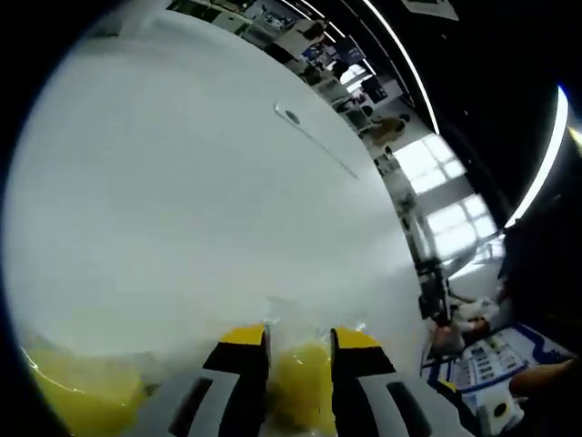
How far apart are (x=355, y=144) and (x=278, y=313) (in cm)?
80.3

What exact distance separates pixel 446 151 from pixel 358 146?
4.999 m

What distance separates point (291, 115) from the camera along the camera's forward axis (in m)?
0.341

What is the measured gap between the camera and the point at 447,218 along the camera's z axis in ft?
11.683

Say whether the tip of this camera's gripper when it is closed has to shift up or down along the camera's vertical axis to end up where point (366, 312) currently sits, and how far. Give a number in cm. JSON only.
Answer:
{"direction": "down", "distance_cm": 5.7}

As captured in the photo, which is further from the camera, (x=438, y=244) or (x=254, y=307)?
(x=438, y=244)

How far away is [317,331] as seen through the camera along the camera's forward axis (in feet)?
0.549

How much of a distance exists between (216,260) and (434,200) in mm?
5053

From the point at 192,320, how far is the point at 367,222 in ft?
1.252

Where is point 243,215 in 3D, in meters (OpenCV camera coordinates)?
(-0.049, -0.019, 0.157)

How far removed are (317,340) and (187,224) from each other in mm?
148

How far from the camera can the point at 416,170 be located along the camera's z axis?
421.4cm

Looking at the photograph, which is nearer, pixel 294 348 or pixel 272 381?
pixel 272 381

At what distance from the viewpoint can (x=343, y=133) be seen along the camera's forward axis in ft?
2.192

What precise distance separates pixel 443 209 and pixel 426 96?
2.769 meters

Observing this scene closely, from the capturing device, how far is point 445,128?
133.45 inches

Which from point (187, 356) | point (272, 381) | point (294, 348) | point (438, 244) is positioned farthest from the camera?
point (438, 244)

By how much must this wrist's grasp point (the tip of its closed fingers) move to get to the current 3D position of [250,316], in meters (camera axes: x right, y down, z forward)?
(-0.033, 0.005, 0.001)

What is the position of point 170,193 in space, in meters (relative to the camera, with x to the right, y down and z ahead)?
(-0.093, -0.032, 0.111)

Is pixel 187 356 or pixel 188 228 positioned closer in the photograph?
pixel 187 356

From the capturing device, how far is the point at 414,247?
1.861 m

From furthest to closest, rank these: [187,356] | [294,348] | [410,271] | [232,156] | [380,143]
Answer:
[380,143] > [410,271] > [232,156] > [294,348] > [187,356]

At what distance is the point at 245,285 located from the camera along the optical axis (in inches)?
5.24

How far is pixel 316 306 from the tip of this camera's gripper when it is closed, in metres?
0.062

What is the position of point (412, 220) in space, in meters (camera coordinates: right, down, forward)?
(1.286, -0.201, 1.964)

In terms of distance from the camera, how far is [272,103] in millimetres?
299

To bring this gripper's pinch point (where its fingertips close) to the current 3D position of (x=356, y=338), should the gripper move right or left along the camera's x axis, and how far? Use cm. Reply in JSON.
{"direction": "right", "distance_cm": 3.4}
